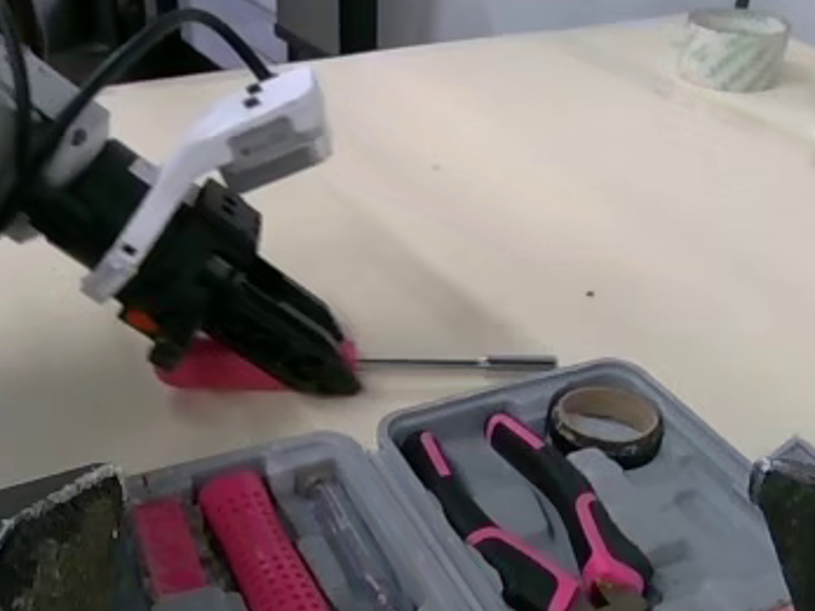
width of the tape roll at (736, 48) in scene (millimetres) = 79
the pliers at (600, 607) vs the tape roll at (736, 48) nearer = pliers
